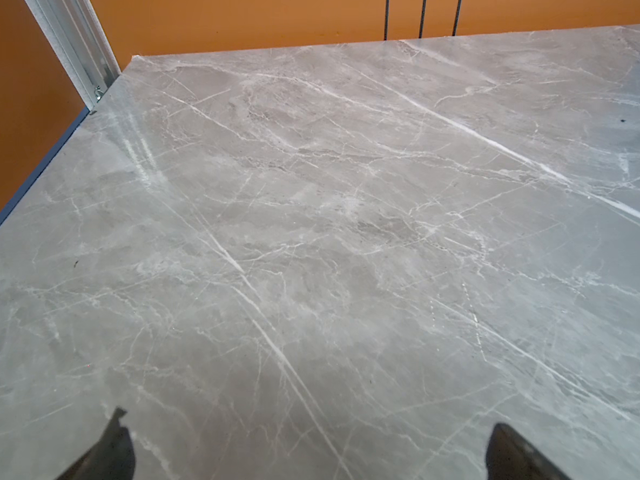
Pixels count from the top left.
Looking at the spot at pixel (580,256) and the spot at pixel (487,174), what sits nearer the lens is the spot at pixel (580,256).
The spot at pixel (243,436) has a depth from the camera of 16.0 cm.
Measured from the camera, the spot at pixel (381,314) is 19.1 cm away.
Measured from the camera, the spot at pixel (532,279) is 19.7 cm away.
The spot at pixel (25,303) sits 21.4 cm from the camera.
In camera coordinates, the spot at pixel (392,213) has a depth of 23.5 cm.
